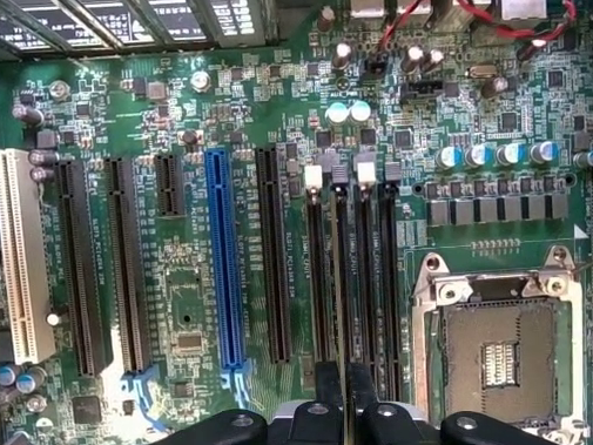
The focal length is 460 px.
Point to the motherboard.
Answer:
[189, 114]

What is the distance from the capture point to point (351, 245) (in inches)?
7.76

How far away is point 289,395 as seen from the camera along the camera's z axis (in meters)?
0.201

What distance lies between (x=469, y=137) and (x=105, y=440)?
8.17 inches

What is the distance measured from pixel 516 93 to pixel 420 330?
11.0 cm

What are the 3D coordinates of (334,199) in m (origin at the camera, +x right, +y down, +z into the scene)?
(0.015, -0.009, 0.189)

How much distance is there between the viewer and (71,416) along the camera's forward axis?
0.200 meters

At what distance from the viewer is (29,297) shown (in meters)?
0.184

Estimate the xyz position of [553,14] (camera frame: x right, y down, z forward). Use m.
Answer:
(0.108, -0.087, 0.195)

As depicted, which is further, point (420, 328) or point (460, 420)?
point (420, 328)

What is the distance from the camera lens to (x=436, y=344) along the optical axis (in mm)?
199

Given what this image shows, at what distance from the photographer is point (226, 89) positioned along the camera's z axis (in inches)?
7.77

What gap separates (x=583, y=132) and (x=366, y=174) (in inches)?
3.92

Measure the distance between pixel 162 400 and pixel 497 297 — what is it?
154 millimetres

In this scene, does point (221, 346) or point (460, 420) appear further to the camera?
point (221, 346)

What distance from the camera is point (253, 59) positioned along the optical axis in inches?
7.75

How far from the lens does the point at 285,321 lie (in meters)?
0.195

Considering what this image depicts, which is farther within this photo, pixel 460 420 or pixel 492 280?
pixel 492 280
